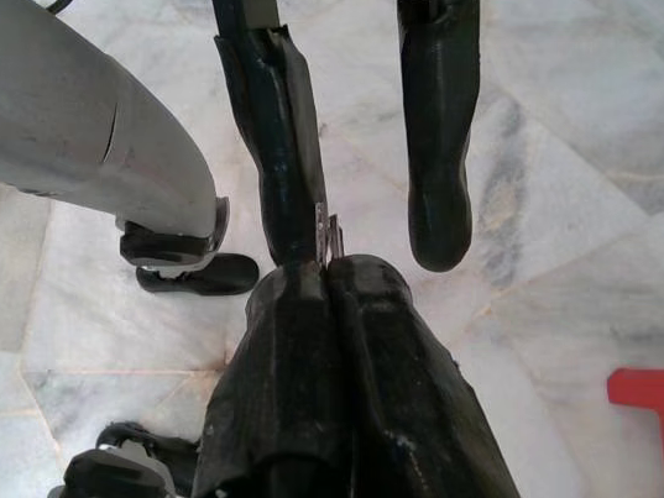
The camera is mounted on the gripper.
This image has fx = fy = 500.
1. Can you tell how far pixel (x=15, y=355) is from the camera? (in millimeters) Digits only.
703
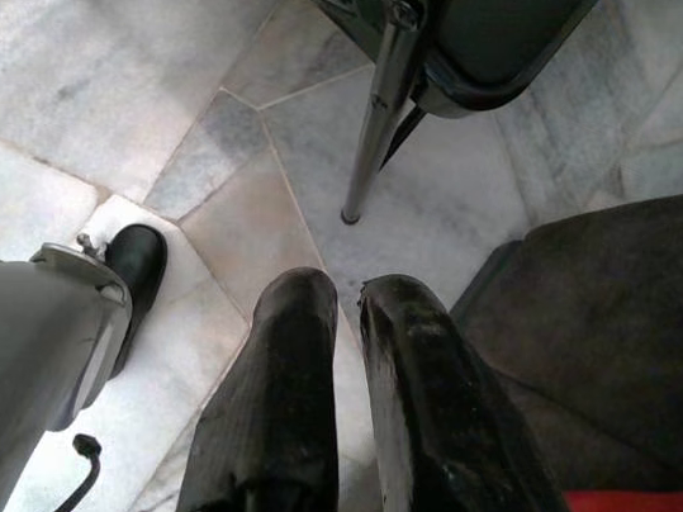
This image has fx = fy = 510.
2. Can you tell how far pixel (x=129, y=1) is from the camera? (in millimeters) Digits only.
589
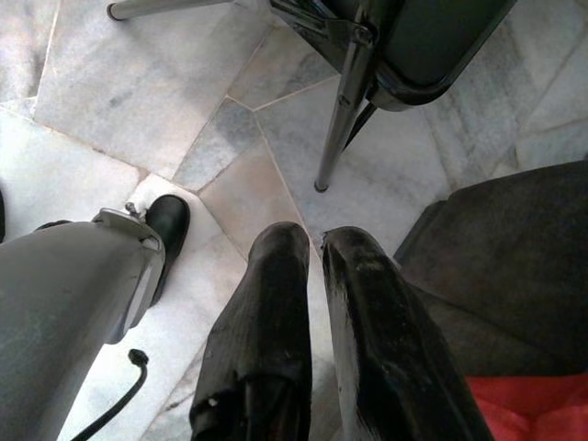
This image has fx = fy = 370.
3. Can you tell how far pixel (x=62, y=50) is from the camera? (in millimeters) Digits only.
585
